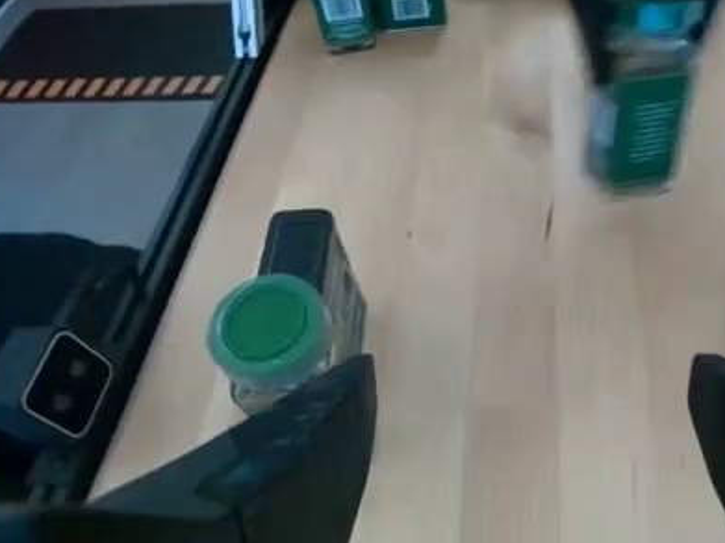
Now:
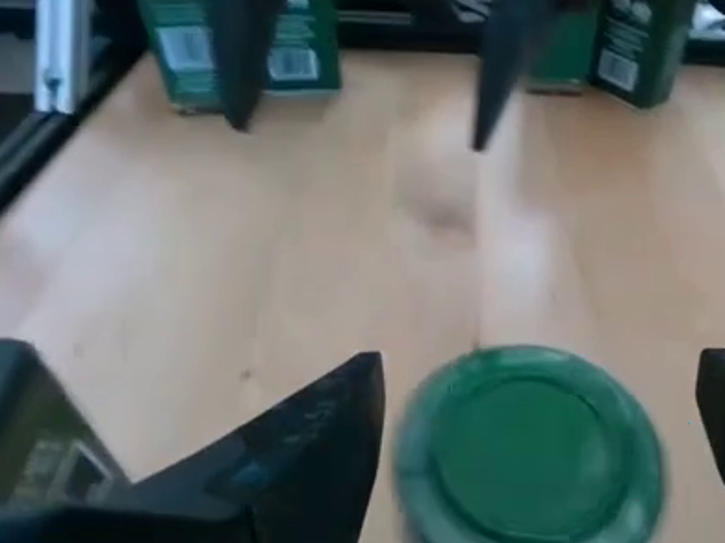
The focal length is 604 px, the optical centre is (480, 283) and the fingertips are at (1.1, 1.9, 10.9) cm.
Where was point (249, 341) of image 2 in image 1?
[407, 213]
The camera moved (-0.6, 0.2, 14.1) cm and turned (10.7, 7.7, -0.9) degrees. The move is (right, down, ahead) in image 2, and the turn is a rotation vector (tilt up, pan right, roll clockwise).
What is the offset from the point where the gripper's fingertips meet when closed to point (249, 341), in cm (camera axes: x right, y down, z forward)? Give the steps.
Match in image 1: (407, 213)
Lens distortion: small
Without the rotation = (407, 213) rotated by (-10.7, -7.7, 0.9) degrees = (323, 324)
Disparity in x = 323 - 249 = 74 px
Pixels from centre = 323 - 480 = -157 px
Depth = (focal length × move right - pixels from centre × move ahead) / disparity = (604 × (-0.6) - (-157) × 14.1) / 74 = (-362.4 - (-2213.7)) / 74 = 1851.3 / 74 = 25.0 cm
Right of the camera = (x - centre x) × depth / focal length = (249 - 480) × 25.0 / 604 = -9.6 cm
Down from the camera = (y - centre y) × depth / focal length = (341 - 283) × 25.0 / 604 = 2.4 cm
Offset = (right, down, depth) - fingertips = (-9.6, 2.4, 25.0) - (1.1, 1.9, 10.9) = (-10.7, 0.5, 14.1) cm
Would closing now pinch that exact spot? no
